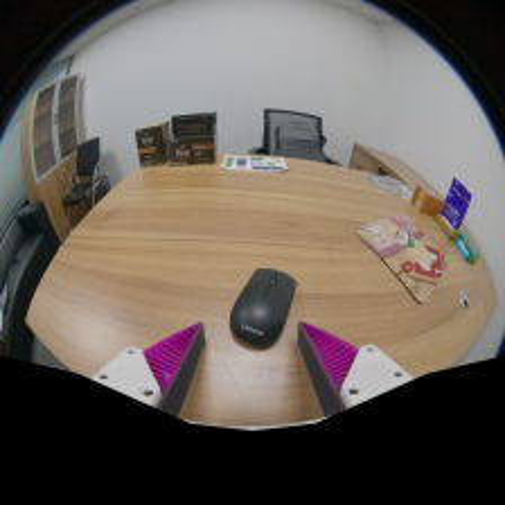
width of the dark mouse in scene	5.5 cm
